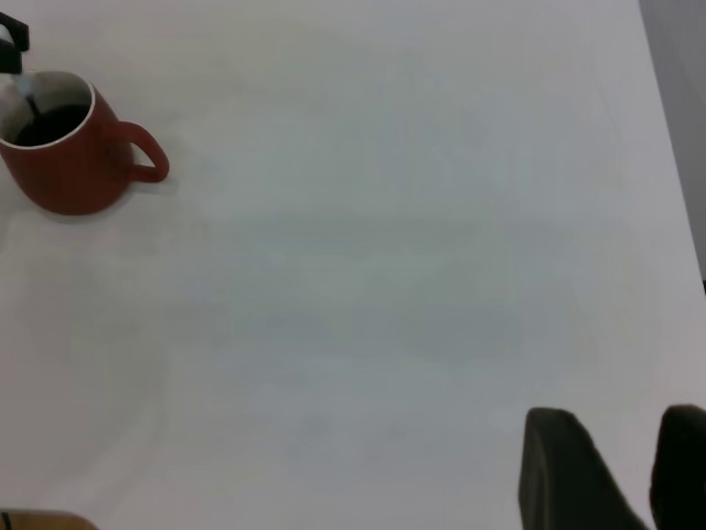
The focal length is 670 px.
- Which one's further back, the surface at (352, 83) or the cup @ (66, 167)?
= surface at (352, 83)
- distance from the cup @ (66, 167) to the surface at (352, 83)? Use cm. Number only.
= 27.2
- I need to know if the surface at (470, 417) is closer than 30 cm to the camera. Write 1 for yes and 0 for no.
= 0
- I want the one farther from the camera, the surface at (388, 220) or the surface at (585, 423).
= surface at (388, 220)
